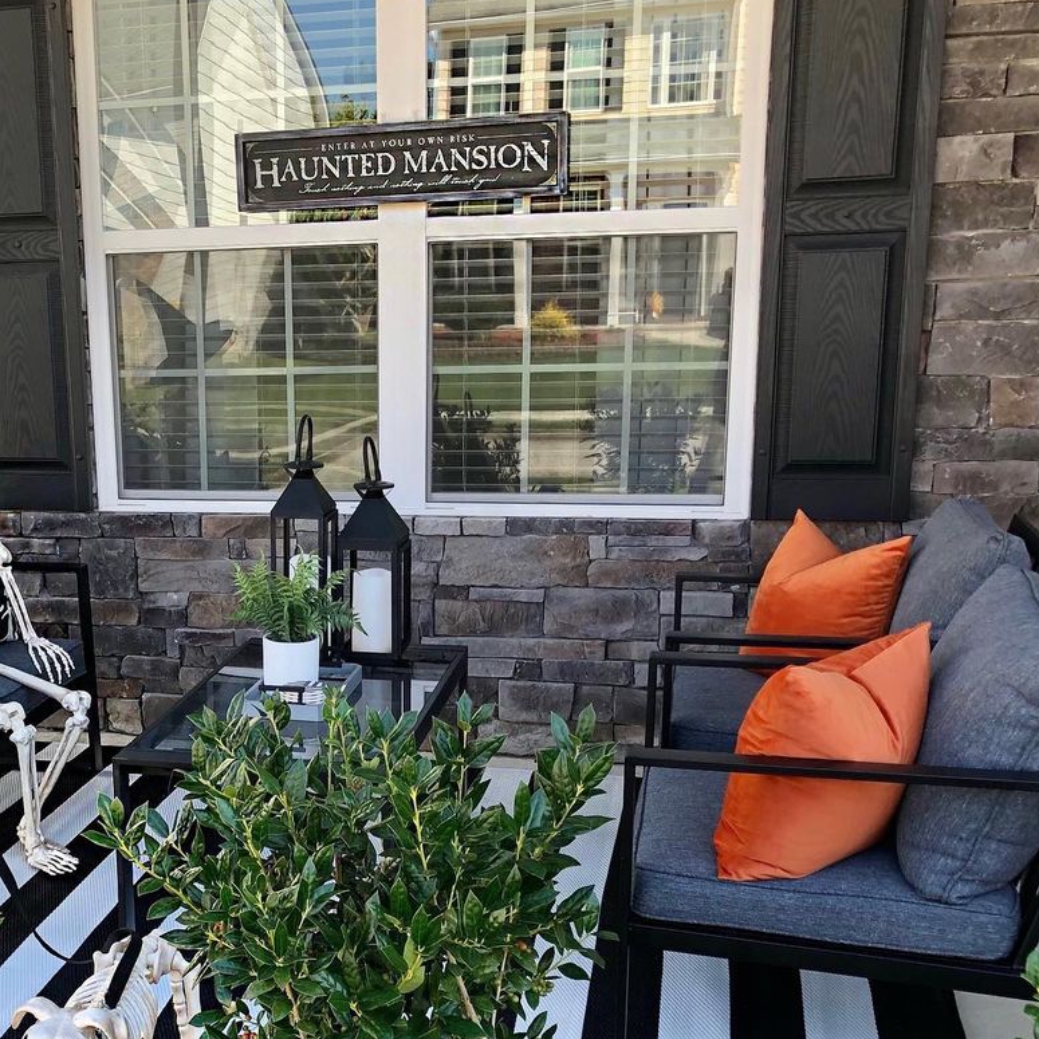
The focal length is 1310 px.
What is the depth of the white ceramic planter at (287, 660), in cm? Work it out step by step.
Endpoints: (262, 662), (319, 662)
True size ~ 13.7 cm
Size in pixels = 319 - 262 = 57 px
Depth = focal length * true size / size in pixels = 1310 * 13.7 / 57 = 314.9 cm
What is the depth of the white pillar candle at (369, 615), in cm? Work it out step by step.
Endpoints: (372, 567), (371, 653)
True size ~ 22.6 cm
Size in pixels = sqrt((372 - 371)**2 + (653 - 567)**2) = 86 px
Depth = focal length * true size / size in pixels = 1310 * 22.6 / 86 = 344.3 cm
